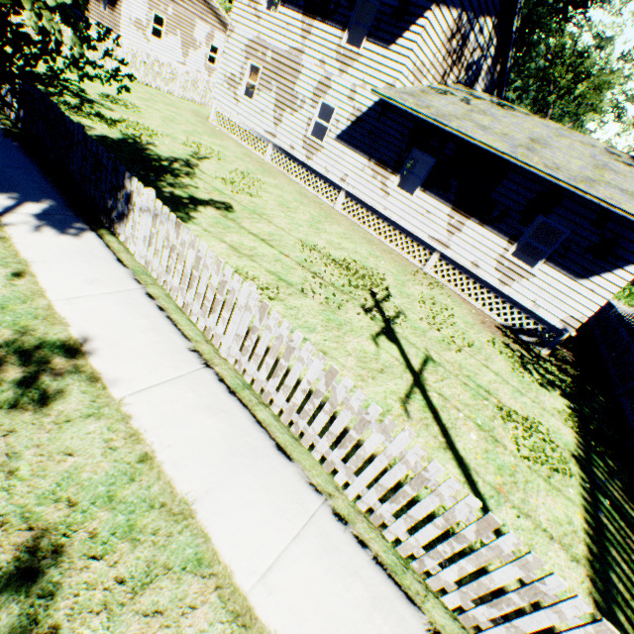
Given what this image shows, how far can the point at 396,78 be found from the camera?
11.9 metres

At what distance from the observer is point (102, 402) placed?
3307 millimetres

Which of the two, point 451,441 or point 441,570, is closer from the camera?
point 441,570

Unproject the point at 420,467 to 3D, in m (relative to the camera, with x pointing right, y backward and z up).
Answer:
(1.01, -3.11, -1.47)

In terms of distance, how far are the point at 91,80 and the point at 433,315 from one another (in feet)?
28.6

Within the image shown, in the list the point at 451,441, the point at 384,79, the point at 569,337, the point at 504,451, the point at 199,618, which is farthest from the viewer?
the point at 569,337

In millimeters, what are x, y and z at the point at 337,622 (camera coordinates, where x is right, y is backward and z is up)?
(174, -2711, -2614)

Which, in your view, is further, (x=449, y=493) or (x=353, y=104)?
(x=353, y=104)

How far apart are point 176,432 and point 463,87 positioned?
18266 mm

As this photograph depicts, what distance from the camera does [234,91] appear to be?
16.5 meters

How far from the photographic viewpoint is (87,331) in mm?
3908

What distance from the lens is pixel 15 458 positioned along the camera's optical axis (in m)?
2.65

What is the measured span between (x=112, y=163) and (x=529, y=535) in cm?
860

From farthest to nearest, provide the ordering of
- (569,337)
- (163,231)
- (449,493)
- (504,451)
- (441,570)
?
(569,337)
(504,451)
(163,231)
(441,570)
(449,493)

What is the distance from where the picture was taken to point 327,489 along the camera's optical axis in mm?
3605

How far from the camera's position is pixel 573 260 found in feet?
32.7

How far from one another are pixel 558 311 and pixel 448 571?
404 inches

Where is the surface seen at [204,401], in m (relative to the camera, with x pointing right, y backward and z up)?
(-1.36, -3.83, -1.02)

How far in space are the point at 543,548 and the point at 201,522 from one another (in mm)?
4658

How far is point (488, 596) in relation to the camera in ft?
11.6

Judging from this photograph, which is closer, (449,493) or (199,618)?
(199,618)

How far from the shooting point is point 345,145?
13586 mm

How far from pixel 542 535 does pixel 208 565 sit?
4.71 m
